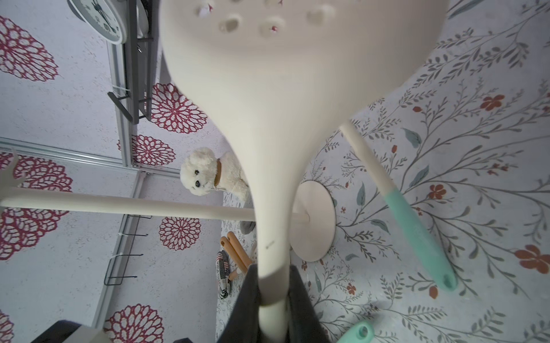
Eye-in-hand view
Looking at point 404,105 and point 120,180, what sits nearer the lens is point 404,105.
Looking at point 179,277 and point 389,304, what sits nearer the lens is point 389,304.
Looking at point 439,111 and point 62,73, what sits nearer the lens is point 439,111.
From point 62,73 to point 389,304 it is 84.1 cm.
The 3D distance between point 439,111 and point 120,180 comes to 105.2 cm.
